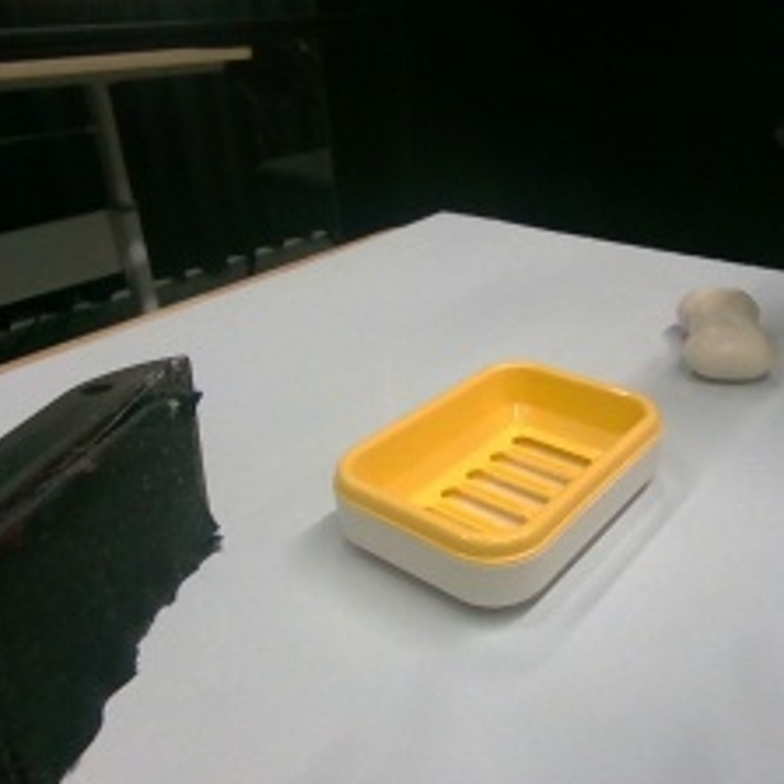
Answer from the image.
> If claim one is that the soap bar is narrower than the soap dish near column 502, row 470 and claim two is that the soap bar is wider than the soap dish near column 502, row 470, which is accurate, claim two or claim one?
claim one
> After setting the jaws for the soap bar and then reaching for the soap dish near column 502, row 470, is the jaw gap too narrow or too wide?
too narrow
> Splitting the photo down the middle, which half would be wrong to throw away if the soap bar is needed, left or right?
right
